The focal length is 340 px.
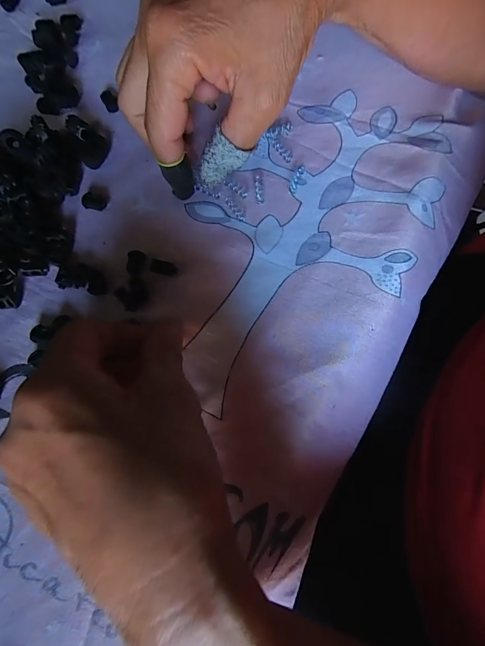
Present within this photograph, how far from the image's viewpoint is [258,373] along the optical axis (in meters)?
0.195

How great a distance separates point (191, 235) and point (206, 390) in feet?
0.332

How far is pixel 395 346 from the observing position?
21.5 centimetres

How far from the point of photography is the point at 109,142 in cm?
24.3

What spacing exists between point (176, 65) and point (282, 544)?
24.7 centimetres

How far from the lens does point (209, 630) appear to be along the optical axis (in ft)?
0.317

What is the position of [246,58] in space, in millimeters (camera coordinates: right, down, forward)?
(2, -128, 165)

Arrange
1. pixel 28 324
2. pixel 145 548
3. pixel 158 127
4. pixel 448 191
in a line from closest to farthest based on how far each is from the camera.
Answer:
pixel 145 548, pixel 158 127, pixel 28 324, pixel 448 191

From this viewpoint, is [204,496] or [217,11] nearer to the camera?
[204,496]

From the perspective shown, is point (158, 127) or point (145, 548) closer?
point (145, 548)

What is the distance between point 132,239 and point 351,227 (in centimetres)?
14.2

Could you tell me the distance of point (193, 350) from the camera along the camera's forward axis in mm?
200

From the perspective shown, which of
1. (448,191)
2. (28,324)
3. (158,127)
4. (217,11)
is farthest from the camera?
(448,191)

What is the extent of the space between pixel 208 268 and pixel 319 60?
0.185m

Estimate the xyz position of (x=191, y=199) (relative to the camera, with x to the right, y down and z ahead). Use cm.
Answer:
(-3.4, -8.3, 23.0)

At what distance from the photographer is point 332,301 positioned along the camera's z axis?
0.205 m

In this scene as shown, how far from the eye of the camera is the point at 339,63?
25.7 cm

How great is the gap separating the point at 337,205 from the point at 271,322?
92mm

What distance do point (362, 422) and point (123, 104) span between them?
237 mm

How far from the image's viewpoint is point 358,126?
0.240m

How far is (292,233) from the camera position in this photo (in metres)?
0.220

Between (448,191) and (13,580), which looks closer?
(13,580)

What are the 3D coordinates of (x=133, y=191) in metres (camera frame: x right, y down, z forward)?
(-0.075, -0.090, 0.233)
